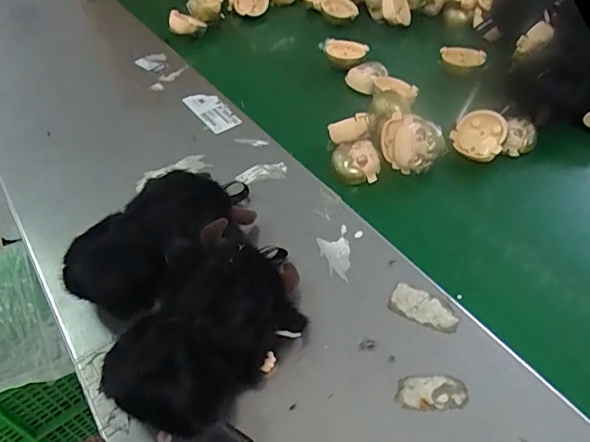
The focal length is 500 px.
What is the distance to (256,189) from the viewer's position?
17.57 inches

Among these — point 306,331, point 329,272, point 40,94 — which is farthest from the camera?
point 40,94

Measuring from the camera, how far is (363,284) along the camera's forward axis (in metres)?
0.37

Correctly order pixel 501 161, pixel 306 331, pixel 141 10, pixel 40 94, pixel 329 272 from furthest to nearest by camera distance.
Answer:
1. pixel 141 10
2. pixel 40 94
3. pixel 501 161
4. pixel 329 272
5. pixel 306 331

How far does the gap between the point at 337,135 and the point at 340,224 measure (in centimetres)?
12.1

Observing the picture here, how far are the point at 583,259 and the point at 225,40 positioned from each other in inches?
21.30

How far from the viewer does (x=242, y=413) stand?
307 mm

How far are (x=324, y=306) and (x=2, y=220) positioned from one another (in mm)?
356

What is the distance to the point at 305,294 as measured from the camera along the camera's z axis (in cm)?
35.6

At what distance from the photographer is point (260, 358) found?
31.6 cm

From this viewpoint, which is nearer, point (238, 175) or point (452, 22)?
point (238, 175)

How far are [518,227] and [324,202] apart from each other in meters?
0.17

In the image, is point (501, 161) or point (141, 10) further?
point (141, 10)

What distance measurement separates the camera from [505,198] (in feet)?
1.48

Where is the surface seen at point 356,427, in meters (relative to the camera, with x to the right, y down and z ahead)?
(0.036, 0.123, 0.296)

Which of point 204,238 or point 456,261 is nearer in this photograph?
point 204,238

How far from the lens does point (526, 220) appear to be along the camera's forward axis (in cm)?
43.0

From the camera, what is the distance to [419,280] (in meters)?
0.36

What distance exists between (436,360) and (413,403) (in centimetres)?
3.3

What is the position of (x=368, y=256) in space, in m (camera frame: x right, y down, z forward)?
(0.056, 0.027, 0.383)

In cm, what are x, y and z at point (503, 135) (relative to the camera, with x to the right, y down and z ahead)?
(19.2, -7.9, 45.9)

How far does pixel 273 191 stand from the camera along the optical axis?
443mm

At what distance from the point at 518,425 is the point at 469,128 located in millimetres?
288
